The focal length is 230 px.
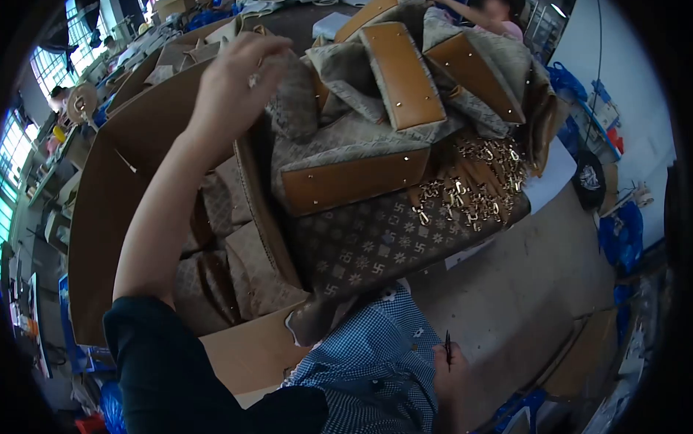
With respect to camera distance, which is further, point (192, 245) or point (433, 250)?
point (192, 245)

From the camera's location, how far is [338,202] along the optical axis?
447 millimetres

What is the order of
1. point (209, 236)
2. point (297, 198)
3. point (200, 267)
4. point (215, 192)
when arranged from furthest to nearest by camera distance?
1. point (215, 192)
2. point (209, 236)
3. point (200, 267)
4. point (297, 198)

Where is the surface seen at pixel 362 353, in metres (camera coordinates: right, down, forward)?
(0.040, 0.314, 0.452)

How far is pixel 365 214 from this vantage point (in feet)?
1.492

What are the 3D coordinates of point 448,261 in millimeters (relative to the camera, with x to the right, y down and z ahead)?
(510, 220, 1029)

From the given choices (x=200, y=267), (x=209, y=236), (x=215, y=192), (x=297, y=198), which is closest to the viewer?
(x=297, y=198)

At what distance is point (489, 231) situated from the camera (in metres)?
0.473

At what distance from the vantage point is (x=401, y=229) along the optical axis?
17.70 inches

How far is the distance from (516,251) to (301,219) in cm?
148.4

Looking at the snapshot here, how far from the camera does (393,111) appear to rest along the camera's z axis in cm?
40.1

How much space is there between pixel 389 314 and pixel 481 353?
988 millimetres

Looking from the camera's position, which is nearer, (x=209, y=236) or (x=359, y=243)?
(x=359, y=243)

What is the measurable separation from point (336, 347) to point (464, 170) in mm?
512

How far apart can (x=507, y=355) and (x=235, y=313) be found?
1.502 metres

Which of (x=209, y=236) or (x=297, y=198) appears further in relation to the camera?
(x=209, y=236)

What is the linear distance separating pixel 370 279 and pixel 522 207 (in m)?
0.515

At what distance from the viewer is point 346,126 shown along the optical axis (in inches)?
19.57

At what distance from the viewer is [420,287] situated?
1.162m

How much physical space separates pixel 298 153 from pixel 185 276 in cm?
62.3

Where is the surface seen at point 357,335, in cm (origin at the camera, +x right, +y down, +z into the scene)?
(2.7, 27.3, 47.2)

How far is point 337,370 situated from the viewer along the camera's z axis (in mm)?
410

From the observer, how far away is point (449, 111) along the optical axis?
1.488 ft
